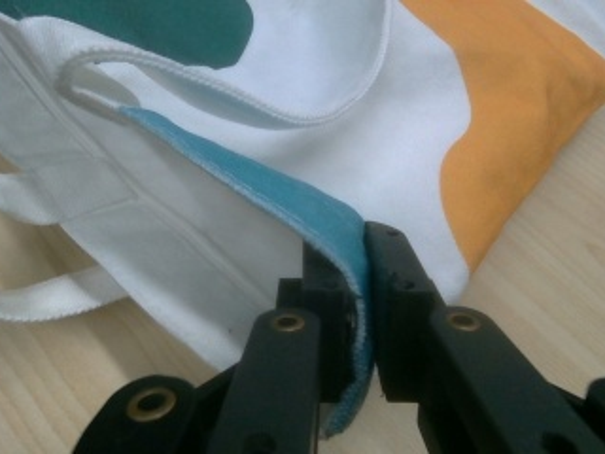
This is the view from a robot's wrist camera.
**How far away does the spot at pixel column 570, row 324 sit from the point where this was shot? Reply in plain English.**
Maybe 17.5 centimeters.

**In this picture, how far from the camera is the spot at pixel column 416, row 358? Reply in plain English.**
About 7.6 centimeters from the camera.

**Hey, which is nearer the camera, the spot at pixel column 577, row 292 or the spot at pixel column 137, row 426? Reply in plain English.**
The spot at pixel column 137, row 426 is closer.

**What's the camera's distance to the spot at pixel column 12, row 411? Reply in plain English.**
About 12.2 centimeters from the camera.

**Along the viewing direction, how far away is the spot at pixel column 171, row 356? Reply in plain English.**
I'd say 12.7 centimeters.

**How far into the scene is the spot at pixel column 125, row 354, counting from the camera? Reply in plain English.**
It's 13.5 centimeters away.

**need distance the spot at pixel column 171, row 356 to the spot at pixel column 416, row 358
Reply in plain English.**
Just about 8.1 centimeters.

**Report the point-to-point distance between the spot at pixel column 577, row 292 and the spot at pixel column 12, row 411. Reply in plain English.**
That's roughly 22.2 centimeters.

